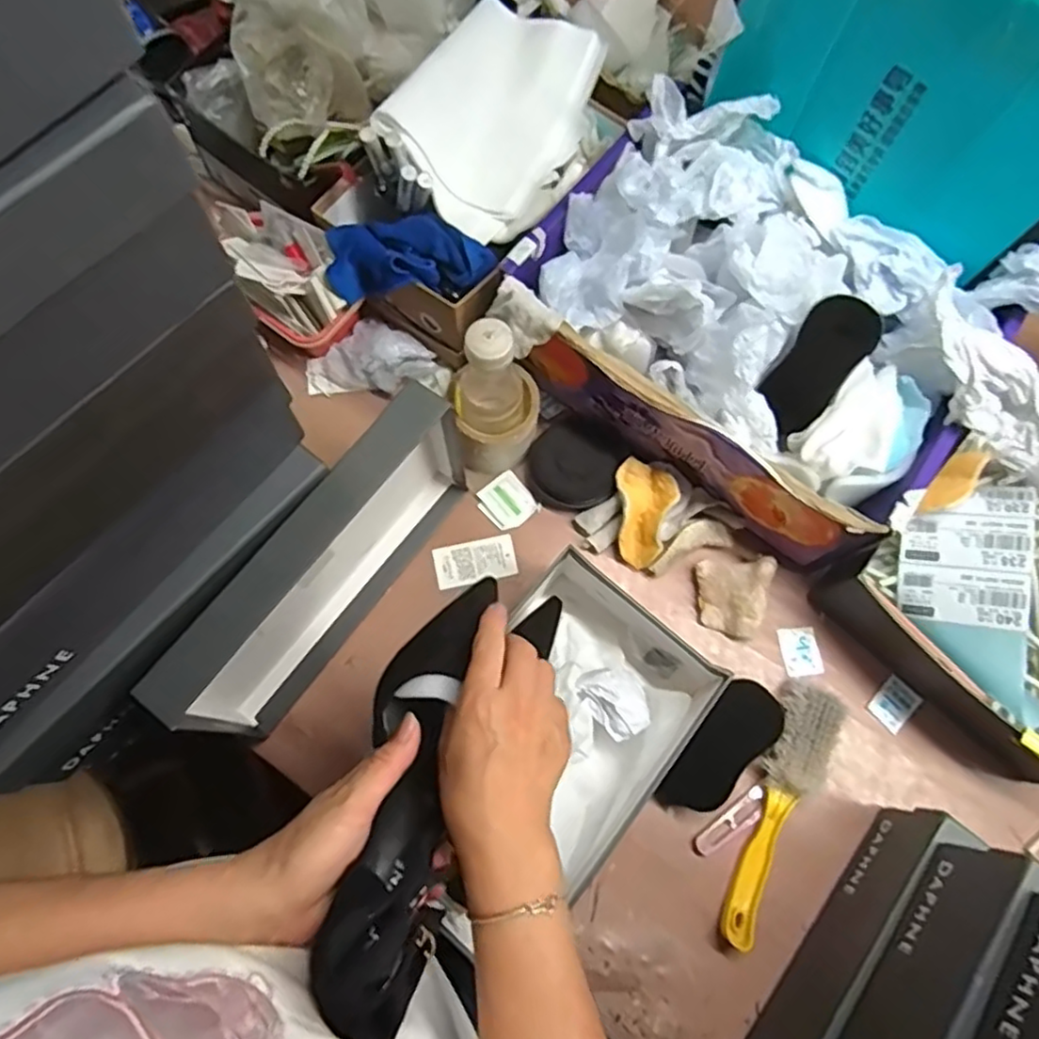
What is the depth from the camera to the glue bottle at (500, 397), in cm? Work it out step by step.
Opposite edges: (476, 322), (511, 468)
Actual span parallel to the image plane ≈ 13.9 cm
Span in the image = √((511 - 476)² + (468 - 322)²) = 150 px
Focal length ≈ 670 px
Depth = focal length × actual span / span in the image = 670 × 13.9 / 150 = 62.1 cm
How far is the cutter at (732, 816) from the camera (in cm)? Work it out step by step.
Opposite edges: (695, 853), (764, 792)
Actual span parallel to the image plane ≈ 8.3 cm
Span in the image = √((764 - 695)² + (853 - 792)²) = 92 px
Depth = focal length × actual span / span in the image = 670 × 8.3 / 92 = 60.4 cm
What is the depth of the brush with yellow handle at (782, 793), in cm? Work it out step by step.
Opposite edges: (815, 683), (741, 953)
Actual span parallel to the image plane ≈ 24.7 cm
Span in the image = √((815 - 741)² + (953 - 683)²) = 280 px
Depth = focal length × actual span / span in the image = 670 × 24.7 / 280 = 59.1 cm
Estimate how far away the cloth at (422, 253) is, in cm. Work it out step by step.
Opposite edges: (327, 267), (498, 260)
Actual span parallel to the image plane ≈ 16.7 cm
Span in the image = √((498 - 327)² + (267 - 260)²) = 171 px
Depth = focal length × actual span / span in the image = 670 × 16.7 / 171 = 65.4 cm
